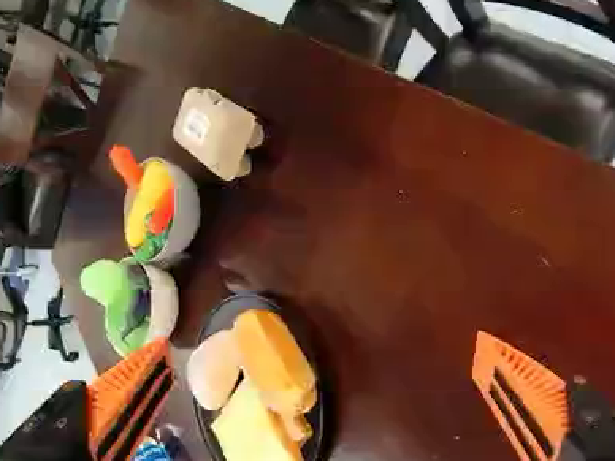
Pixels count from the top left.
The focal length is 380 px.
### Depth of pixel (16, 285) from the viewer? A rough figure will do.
roughly 149 inches

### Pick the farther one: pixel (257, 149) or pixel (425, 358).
pixel (257, 149)

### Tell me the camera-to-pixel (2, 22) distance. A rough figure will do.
roughly 108 inches

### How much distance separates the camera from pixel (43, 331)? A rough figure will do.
roughly 131 inches

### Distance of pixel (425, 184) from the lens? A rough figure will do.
roughly 15 inches

